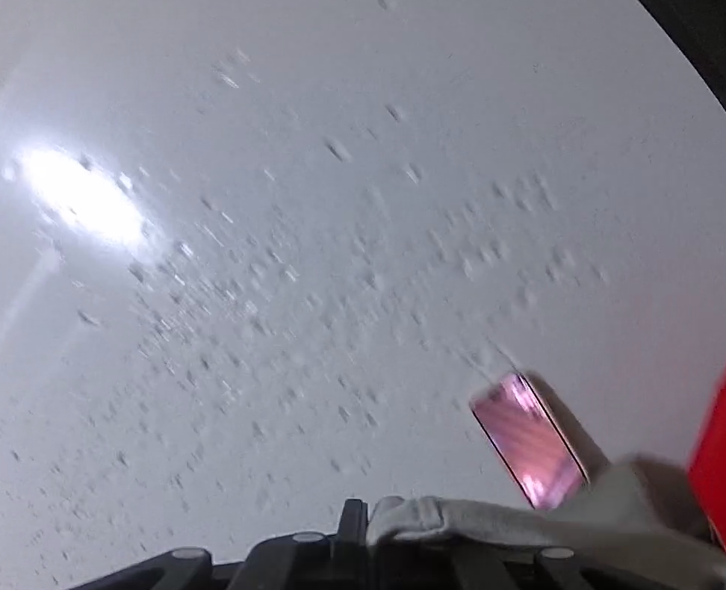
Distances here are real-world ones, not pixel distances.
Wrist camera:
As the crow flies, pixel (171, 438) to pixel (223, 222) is 296 mm.
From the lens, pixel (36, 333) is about 732 mm away.
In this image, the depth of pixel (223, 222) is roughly 655 mm.
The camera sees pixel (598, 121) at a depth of 570 mm.
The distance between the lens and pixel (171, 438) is 703 mm.
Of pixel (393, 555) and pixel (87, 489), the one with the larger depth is pixel (87, 489).
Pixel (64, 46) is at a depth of 675 mm.
